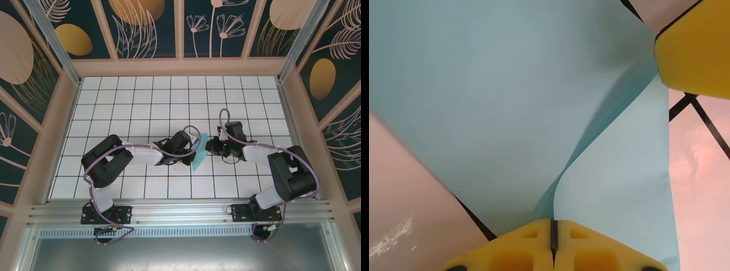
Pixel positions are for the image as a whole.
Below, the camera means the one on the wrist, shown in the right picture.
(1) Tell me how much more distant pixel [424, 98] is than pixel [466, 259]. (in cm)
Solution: 2.5 cm, approximately.
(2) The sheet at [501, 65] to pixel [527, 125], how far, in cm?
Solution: They're about 2.4 cm apart.
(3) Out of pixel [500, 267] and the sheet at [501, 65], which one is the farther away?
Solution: The sheet at [501, 65], by depth.
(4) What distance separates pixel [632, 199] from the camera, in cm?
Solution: 11.0 cm from the camera.
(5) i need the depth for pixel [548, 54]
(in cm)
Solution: I'd say 10.9 cm.
